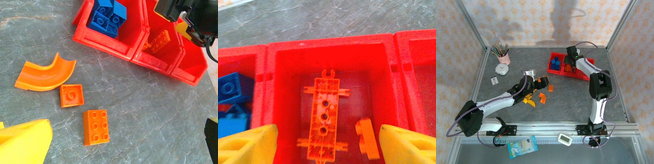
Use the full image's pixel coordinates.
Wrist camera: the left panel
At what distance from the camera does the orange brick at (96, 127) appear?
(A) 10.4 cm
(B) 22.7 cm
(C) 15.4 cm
(B)
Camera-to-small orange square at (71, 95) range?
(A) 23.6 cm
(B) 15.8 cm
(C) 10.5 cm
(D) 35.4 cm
(A)
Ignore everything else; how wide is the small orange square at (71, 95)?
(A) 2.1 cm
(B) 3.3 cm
(B)
